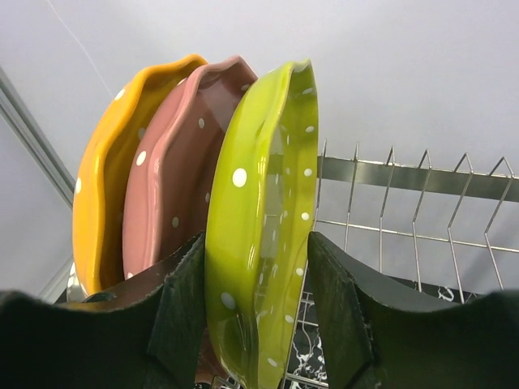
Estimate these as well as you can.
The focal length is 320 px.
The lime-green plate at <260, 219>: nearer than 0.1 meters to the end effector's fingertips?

Yes

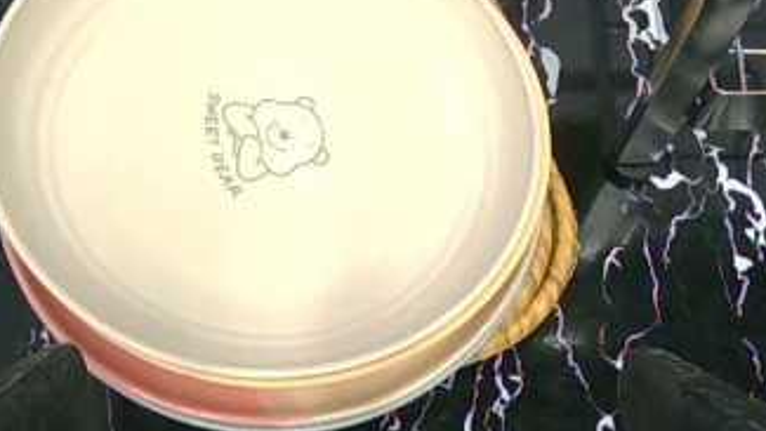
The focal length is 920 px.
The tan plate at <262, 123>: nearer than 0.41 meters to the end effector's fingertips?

Yes

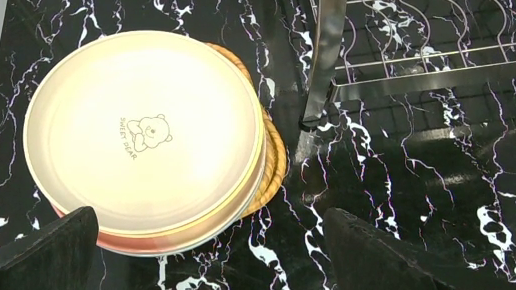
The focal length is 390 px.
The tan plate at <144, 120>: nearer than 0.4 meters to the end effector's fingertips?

Yes

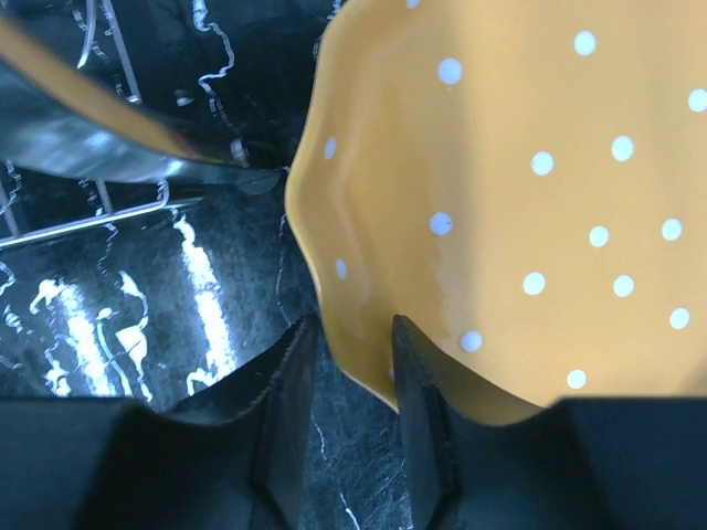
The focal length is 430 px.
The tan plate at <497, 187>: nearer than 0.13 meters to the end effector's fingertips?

Yes

